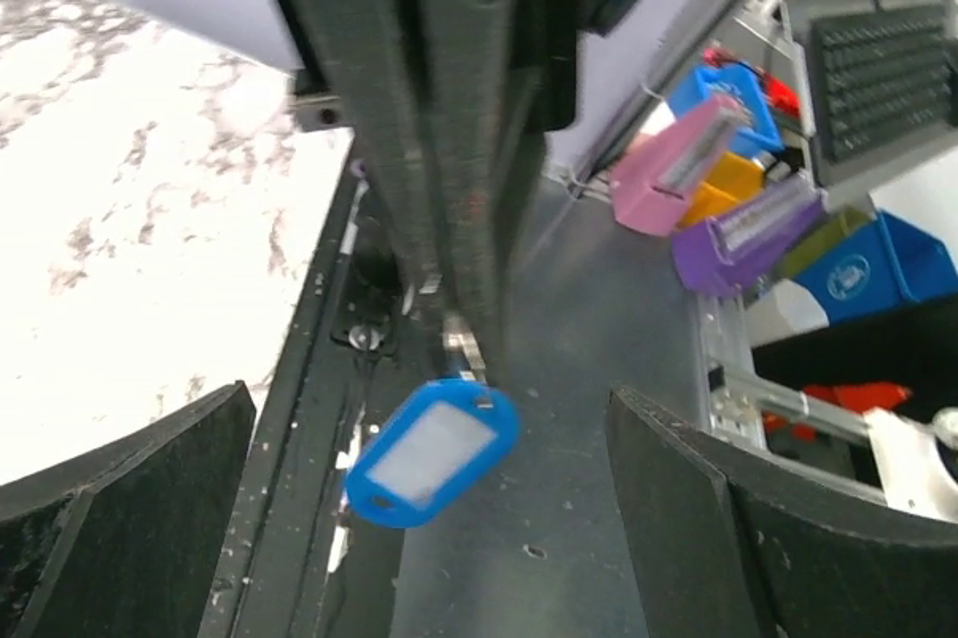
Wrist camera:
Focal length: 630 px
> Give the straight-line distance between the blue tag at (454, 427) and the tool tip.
I estimate 2.7 centimeters.
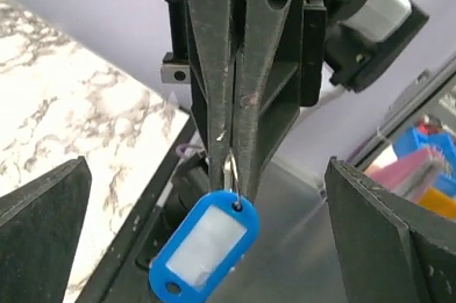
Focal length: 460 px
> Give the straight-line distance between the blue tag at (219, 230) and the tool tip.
I estimate 1.9 centimeters.
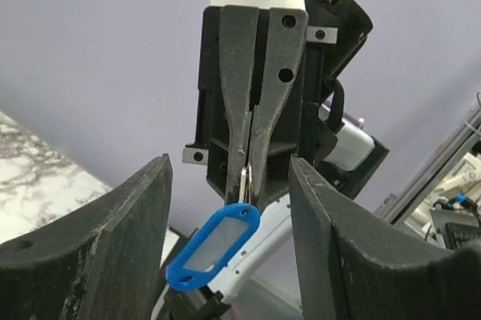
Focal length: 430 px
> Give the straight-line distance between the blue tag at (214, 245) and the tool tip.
I estimate 3.6 centimeters.
